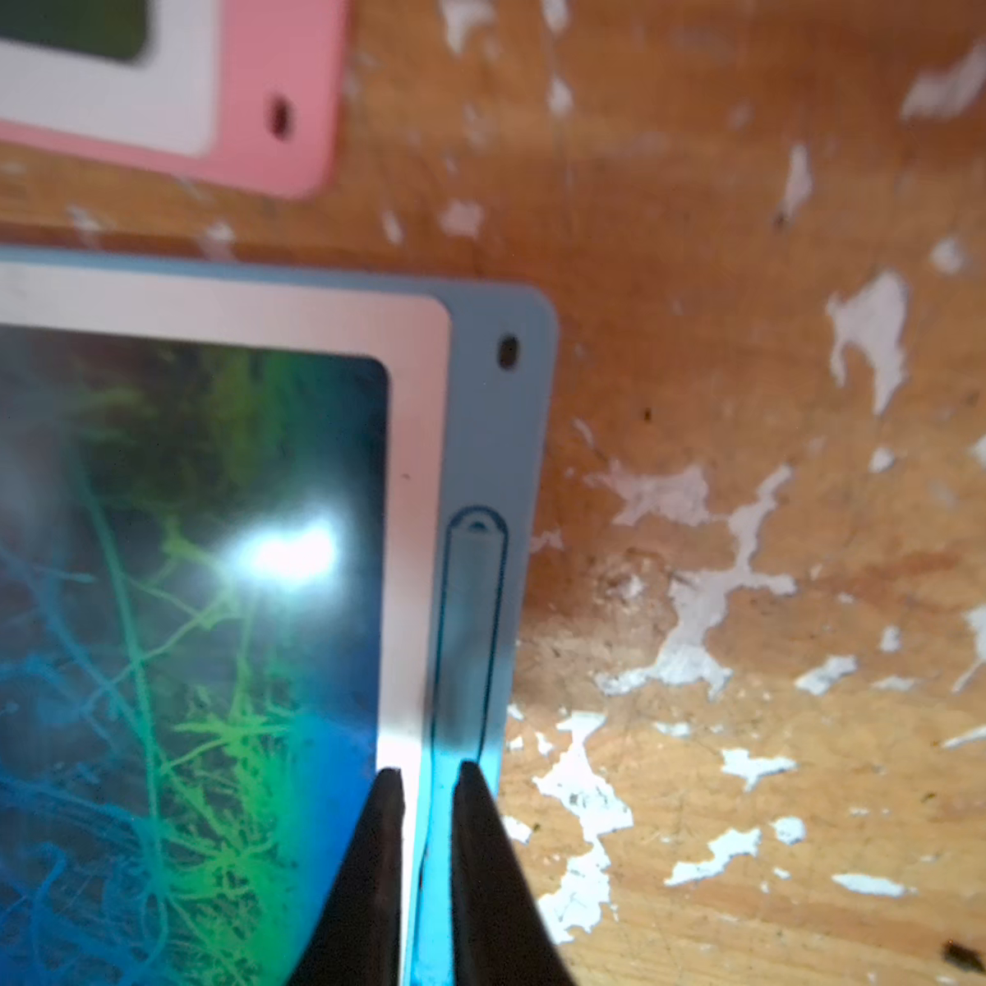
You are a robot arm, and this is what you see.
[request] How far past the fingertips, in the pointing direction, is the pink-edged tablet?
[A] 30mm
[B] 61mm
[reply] A
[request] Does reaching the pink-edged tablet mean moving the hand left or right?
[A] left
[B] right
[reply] A
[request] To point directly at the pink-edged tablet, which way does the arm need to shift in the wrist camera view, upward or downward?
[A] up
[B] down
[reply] A
